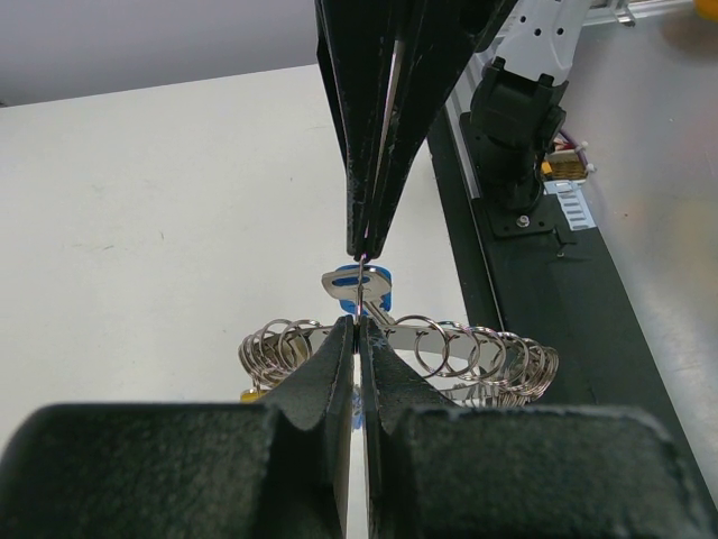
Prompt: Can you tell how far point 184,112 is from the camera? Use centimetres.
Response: It's roughly 64.0 centimetres from the lens.

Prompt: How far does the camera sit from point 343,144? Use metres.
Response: Maybe 0.138 metres.

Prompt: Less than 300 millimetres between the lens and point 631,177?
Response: no

